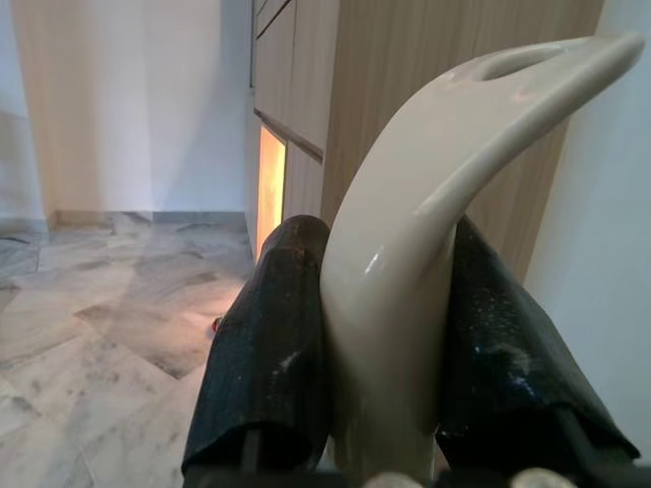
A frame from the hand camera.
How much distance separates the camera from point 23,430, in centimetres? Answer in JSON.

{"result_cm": 100.5}

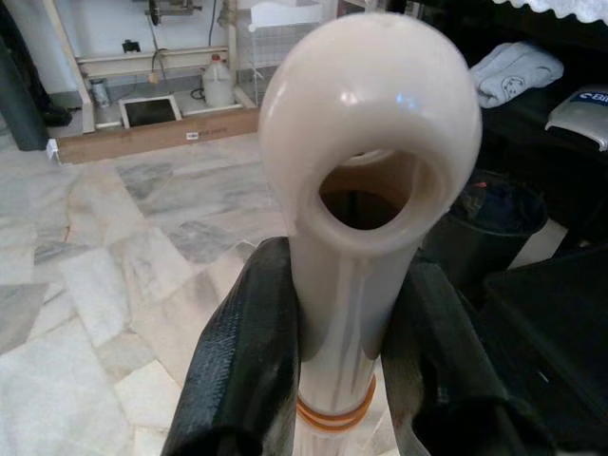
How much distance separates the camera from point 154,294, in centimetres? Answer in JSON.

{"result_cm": 104.3}

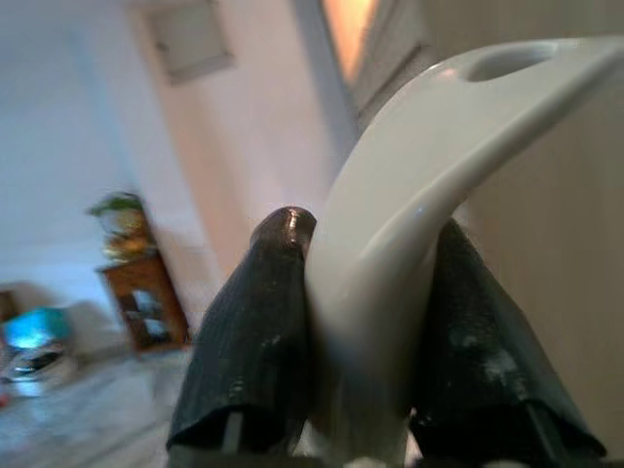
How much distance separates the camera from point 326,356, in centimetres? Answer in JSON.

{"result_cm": 6.3}

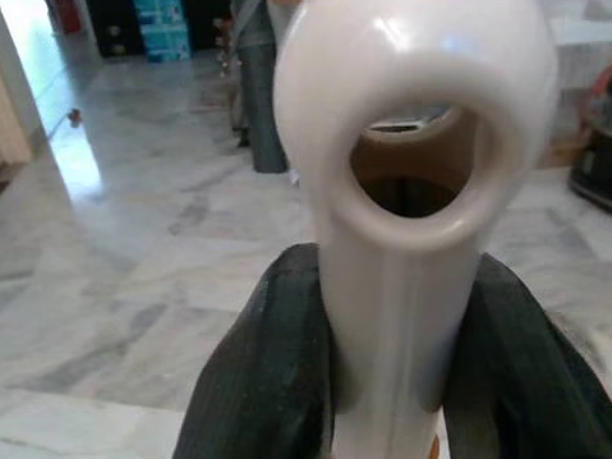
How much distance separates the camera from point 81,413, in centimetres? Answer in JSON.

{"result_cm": 101.1}

